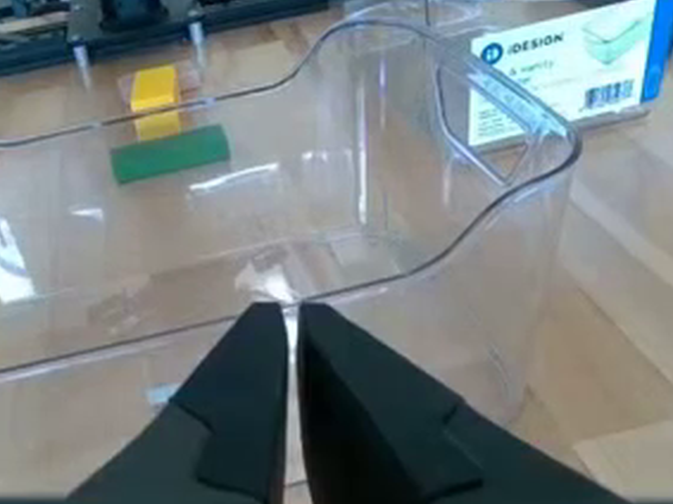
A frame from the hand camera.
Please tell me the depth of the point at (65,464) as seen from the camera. It's 278 mm away.
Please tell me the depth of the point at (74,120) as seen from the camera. It's 559 mm away.
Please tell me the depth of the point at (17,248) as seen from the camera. It's 390 mm away.
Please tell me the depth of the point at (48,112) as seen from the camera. It's 577 mm away.
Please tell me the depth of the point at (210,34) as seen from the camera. It's 687 mm away.
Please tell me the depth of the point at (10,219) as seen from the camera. It's 390 mm away.
